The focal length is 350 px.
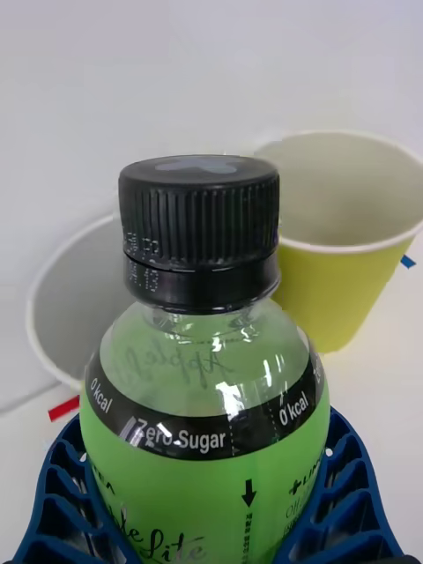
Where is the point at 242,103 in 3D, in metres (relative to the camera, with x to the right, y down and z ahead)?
(0.034, -0.191, 0.364)

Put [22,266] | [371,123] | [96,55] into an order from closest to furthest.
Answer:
[96,55] → [22,266] → [371,123]

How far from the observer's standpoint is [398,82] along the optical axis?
0.45m

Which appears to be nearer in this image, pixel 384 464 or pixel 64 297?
pixel 64 297

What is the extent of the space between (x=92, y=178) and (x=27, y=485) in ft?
1.21

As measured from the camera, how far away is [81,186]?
0.34 meters

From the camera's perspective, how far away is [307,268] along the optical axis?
1.056 ft

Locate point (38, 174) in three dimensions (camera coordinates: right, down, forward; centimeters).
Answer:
(-15.7, -10.0, 31.4)

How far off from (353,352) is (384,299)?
10.9cm

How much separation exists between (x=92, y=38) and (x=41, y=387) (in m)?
0.42

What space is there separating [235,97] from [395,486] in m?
0.45

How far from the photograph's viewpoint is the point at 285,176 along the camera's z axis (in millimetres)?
440

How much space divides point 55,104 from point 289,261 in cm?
24.3

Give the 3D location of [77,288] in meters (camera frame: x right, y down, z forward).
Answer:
(-0.132, 0.005, 0.345)

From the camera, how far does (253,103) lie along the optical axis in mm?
370

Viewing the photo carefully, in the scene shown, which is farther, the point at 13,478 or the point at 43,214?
the point at 13,478

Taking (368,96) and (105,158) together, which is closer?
(105,158)

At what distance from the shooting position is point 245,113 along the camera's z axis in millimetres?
373

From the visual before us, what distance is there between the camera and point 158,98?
0.32 meters

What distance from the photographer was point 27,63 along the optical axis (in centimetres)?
26.3

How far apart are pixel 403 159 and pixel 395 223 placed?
68mm

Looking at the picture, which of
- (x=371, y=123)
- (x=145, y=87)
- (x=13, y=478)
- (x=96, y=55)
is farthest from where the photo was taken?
(x=371, y=123)

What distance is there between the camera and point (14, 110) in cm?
27.7
